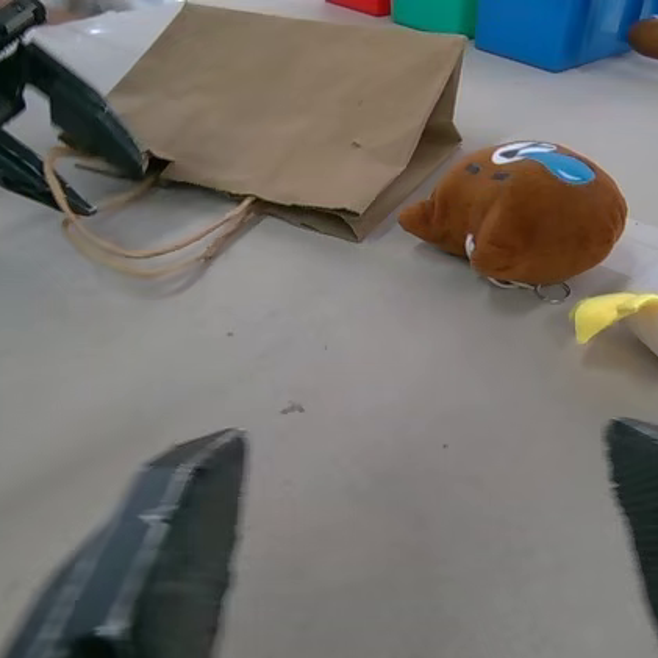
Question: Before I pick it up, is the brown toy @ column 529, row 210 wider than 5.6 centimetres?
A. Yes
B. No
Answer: A

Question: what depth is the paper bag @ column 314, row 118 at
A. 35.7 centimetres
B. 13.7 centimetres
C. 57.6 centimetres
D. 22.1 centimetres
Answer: A

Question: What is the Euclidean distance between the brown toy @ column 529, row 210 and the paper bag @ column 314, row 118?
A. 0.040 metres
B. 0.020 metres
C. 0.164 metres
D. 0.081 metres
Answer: C

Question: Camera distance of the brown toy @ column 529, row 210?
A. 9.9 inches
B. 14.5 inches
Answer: A

